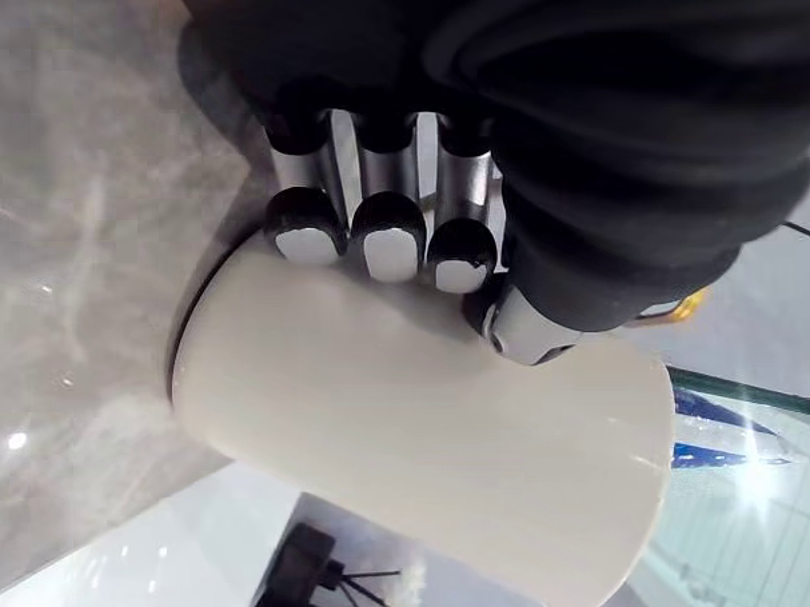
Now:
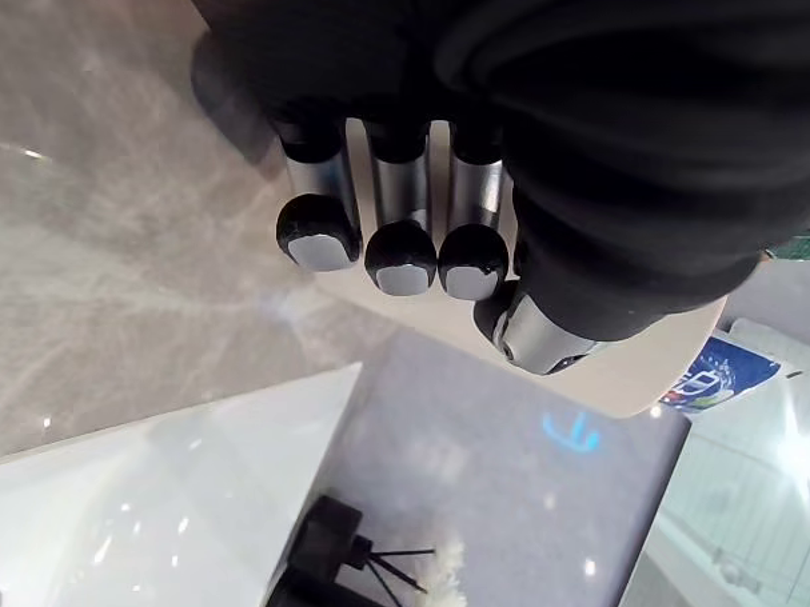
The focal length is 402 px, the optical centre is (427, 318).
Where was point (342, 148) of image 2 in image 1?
on the gripper
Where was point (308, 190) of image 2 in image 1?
on the gripper
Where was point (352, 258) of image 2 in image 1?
on the gripper
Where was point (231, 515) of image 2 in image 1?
[220, 543]
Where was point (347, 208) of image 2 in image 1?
on the gripper
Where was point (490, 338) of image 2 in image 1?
on the gripper
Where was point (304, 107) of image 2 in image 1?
on the gripper
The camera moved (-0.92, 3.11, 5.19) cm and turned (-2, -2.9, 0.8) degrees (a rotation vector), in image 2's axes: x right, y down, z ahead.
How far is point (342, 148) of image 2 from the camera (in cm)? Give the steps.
In image 1: it moves with the camera, so can't triangulate
Depth ≈ 10.4 cm
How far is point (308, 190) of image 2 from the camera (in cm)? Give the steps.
In image 1: it moves with the camera, so can't triangulate
Depth ≈ 10.5 cm
